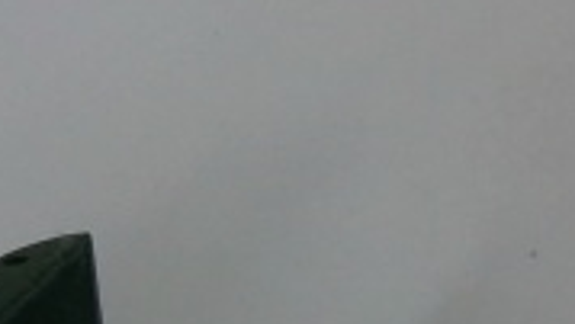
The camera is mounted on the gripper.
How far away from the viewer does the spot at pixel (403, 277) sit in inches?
7.0 inches
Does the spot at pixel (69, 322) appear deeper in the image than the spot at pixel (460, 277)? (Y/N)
N
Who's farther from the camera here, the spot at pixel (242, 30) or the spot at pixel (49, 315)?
The spot at pixel (242, 30)
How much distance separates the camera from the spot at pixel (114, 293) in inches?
7.2 inches
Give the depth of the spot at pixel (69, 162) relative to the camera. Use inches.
8.4 inches
